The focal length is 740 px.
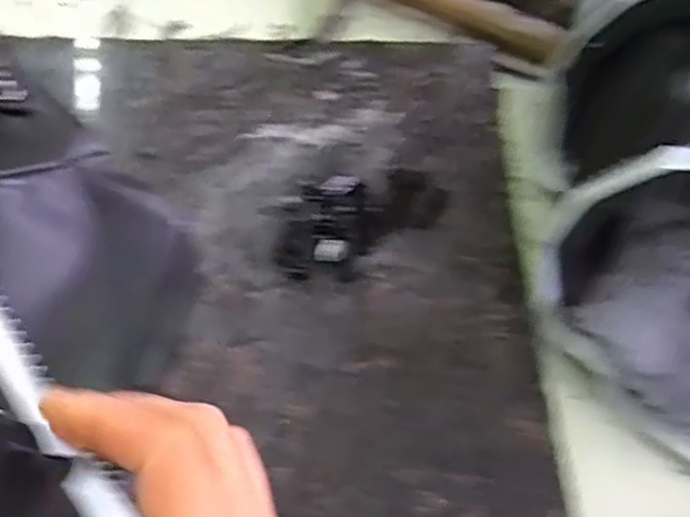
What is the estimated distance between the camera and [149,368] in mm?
368

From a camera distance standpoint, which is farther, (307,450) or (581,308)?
(581,308)

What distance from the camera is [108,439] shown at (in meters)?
0.20

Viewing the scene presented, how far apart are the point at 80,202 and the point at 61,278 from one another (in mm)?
48

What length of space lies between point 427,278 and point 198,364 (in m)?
0.14

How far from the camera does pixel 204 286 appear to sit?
0.40m

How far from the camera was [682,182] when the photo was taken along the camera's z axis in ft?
1.37

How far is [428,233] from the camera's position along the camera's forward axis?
445mm

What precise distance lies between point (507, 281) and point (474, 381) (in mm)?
68

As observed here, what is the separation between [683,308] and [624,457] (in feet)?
0.28

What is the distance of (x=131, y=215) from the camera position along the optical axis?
406 mm

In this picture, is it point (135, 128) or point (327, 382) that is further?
point (135, 128)

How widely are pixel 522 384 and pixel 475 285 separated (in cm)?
6.1

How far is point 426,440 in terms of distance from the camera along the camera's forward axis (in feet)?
1.24

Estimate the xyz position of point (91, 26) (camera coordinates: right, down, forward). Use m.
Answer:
(-0.177, -0.162, 0.511)

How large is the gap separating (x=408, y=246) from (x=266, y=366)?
4.40 inches

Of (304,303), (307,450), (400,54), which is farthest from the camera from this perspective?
(400,54)

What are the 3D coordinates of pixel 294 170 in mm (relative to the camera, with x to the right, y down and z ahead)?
(-32, -52, 451)

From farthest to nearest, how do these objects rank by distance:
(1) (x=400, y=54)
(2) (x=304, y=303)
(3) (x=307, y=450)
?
(1) (x=400, y=54), (2) (x=304, y=303), (3) (x=307, y=450)

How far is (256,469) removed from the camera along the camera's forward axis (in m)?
0.23

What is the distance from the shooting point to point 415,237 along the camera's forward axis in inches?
17.39

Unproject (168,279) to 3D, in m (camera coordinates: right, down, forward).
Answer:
(-0.096, 0.011, 0.396)

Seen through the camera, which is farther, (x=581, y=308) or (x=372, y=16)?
(x=372, y=16)
